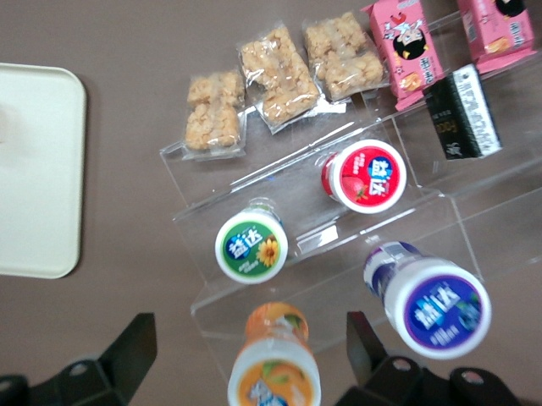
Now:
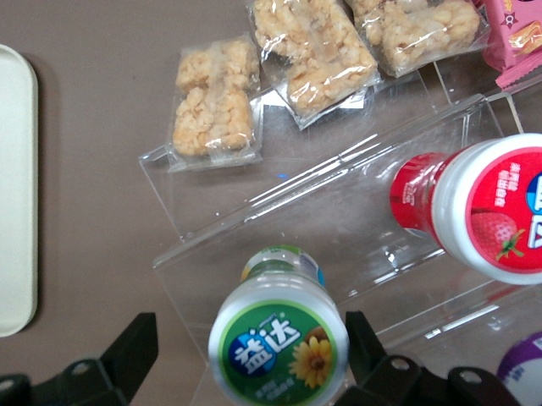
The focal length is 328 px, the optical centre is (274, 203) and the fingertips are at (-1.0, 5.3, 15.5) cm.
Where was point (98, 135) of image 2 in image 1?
[129, 134]
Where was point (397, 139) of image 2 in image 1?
[328, 141]
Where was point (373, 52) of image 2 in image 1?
[320, 84]
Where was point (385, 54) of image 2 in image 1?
[327, 86]
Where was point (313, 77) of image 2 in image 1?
[279, 100]
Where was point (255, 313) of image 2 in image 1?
[240, 226]
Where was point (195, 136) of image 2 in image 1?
[200, 136]
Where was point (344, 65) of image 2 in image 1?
[299, 93]
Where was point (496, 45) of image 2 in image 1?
[393, 84]
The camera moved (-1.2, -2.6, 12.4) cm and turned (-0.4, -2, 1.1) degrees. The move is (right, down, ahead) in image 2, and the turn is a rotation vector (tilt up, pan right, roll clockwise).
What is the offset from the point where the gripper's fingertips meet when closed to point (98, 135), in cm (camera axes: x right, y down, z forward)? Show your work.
Match in image 1: (129, 134)
Lens distortion: small
With the camera's turn undone = (129, 134) rotated by (0.4, 2, -1.1) degrees = (141, 135)
Disparity in x = 141 - 98 = 43 px
Pixels from centre = 141 - 274 = -133 px
Depth = (focal length · move right - pixels from centre · move ahead) / disparity = (328 · (-1.2) - (-133) · 12.4) / 43 = (-393.6 - (-1649.2)) / 43 = 1255.6 / 43 = 29.2 cm
Right of the camera ≈ -15.8 cm
Down from the camera ≈ -6.1 cm
From the fingertips = (right, down, depth) - fingertips = (-15.8, -6.1, 29.2) - (-1.0, 5.3, 15.5) = (-14.8, -11.4, 13.7) cm
Between the fingers? no
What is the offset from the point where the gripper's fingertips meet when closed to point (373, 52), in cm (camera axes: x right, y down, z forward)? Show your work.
Match in image 1: (320, 84)
Lens distortion: small
With the camera's turn undone = (320, 84) rotated by (0.4, 2, -1.1) degrees = (330, 80)
Disparity in x = 330 - 373 = -43 px
Pixels from centre = 330 - 274 = 56 px
Depth = (focal length · move right - pixels from centre · move ahead) / disparity = (328 · (-1.2) - 56 · 12.4) / (-43) = (-393.6 - 694.4) / (-43) = -1088 / (-43) = 25.3 cm
Right of the camera ≈ 7.7 cm
Down from the camera ≈ -11.8 cm
From the fingertips = (right, down, depth) - fingertips = (7.7, -11.8, 25.3) - (-1.0, 5.3, 15.5) = (8.7, -17.1, 9.8) cm
Between the fingers? no
